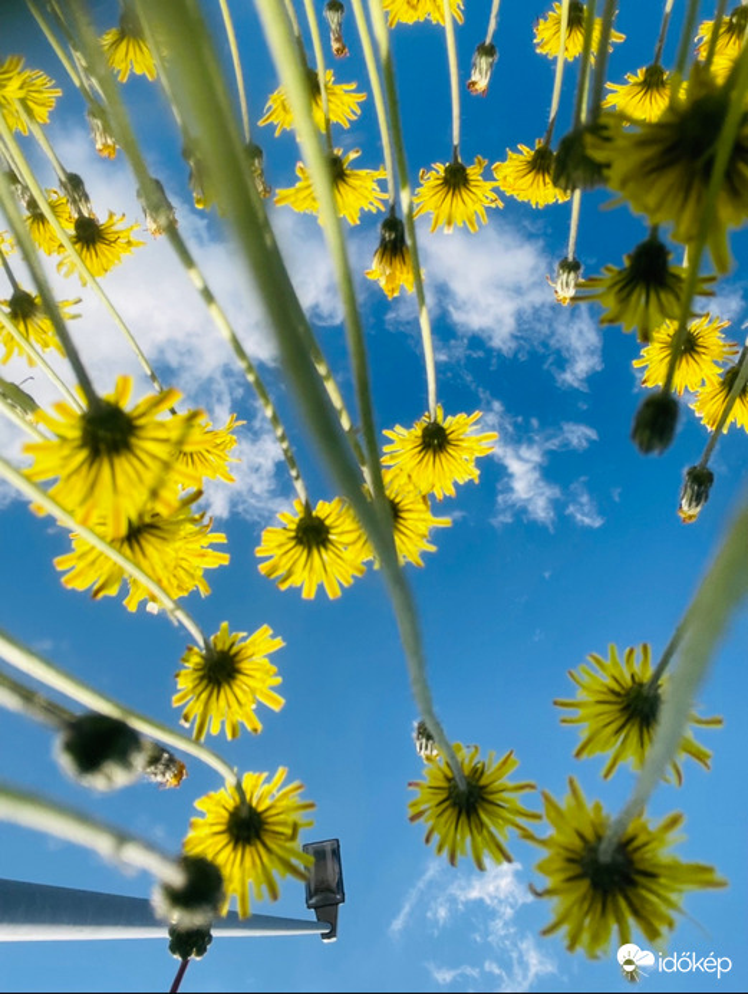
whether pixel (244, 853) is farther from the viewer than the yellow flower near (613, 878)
yes

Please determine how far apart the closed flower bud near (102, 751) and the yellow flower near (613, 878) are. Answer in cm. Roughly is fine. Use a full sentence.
The distance separating the closed flower bud near (102, 751) and the yellow flower near (613, 878) is roughly 9 cm.

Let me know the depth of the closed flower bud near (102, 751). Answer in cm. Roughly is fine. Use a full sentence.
From the viewpoint of this photo, the closed flower bud near (102, 751) is 16 cm away.

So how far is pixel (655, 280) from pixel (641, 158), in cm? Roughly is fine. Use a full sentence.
Measured in 3D, the distance from pixel (655, 280) to pixel (641, 158) is 3 cm.

